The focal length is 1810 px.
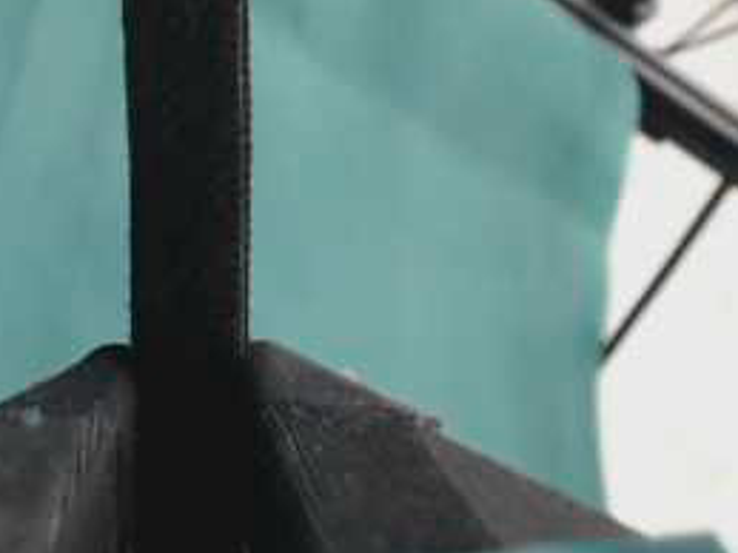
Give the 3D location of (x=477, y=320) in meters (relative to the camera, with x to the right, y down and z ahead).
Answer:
(0.037, 0.015, 0.634)

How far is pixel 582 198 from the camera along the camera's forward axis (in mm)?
733

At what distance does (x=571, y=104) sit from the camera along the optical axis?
0.763 metres

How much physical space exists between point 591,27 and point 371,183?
27.3 centimetres

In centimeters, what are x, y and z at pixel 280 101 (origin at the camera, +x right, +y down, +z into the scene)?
(-3.0, -6.0, 62.3)

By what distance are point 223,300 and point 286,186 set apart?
45.2 cm

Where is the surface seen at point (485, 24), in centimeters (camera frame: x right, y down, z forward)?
(4.7, -10.2, 74.8)

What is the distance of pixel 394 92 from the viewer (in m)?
0.676

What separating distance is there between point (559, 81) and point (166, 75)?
2.064 feet

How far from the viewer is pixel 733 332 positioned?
254.0 cm

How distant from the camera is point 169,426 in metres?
0.147

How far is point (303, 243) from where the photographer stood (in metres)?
0.589

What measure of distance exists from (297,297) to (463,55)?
18.9 centimetres

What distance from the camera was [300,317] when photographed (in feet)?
1.859

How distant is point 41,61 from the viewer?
0.552 metres

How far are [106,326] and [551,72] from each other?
312 millimetres

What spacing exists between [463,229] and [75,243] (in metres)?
0.184

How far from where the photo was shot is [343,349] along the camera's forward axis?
57.4cm
